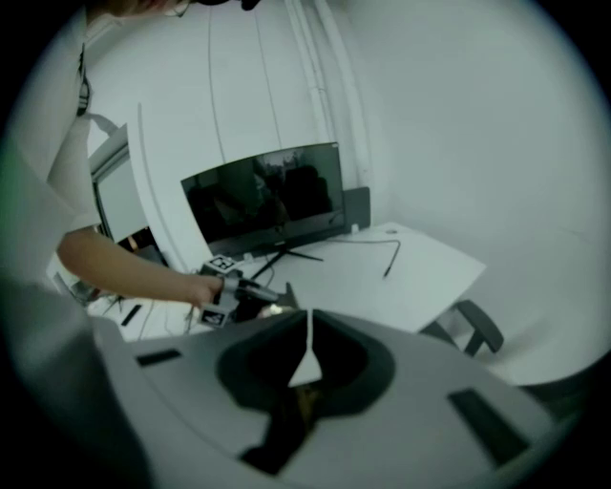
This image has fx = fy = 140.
Point (398, 133): more than 300 mm from the lens or not? Yes or no?
Yes.

How far away from the viewer does point (372, 287) sit in millimeters?
Approx. 435 mm.

Point (347, 127) is how far from the camera in millimeters?
Approx. 695 mm.

Report the depth value at point (305, 303). Use millimeters.
Approx. 427 mm.

Guess how far point (273, 200) is from the lens. Use millimeters.
Approx. 527 mm.

